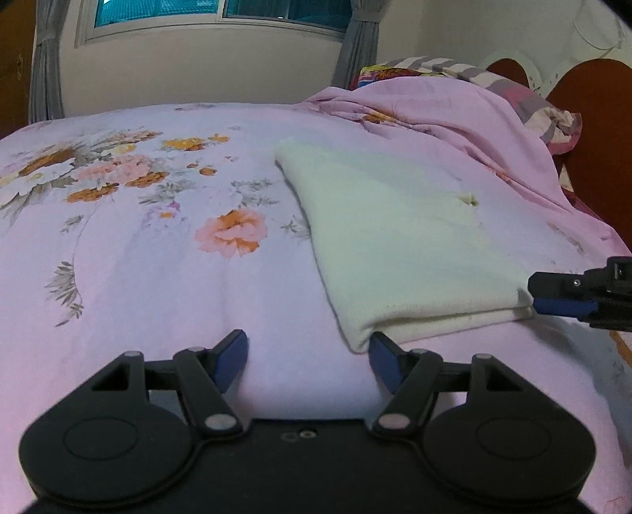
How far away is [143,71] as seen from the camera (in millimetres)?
1153

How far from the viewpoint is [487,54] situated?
0.912m

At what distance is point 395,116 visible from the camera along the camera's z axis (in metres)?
0.631

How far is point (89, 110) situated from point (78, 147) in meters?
1.343

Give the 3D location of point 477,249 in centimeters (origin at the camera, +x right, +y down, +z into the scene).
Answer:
(13.4, -1.4, 20.6)

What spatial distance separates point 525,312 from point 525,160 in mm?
571

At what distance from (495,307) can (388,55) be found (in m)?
1.898

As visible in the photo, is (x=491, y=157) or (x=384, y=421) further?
(x=491, y=157)

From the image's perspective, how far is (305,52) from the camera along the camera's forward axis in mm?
1367

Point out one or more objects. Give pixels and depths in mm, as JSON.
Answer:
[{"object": "rumpled pink blanket", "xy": [454, 115], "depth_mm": 543}, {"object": "floral bedsheet", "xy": [138, 245], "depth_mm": 185}]

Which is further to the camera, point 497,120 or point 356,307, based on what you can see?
point 497,120

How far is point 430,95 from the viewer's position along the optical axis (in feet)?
1.896

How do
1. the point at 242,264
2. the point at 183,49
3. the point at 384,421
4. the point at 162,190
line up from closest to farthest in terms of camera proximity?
the point at 384,421 → the point at 242,264 → the point at 162,190 → the point at 183,49

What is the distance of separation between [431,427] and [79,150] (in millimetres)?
574

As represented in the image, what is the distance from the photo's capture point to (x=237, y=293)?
0.551 feet

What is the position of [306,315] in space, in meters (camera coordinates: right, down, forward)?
(-0.002, 0.027, 0.162)

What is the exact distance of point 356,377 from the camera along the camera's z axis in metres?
0.135

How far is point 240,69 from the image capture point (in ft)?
4.370
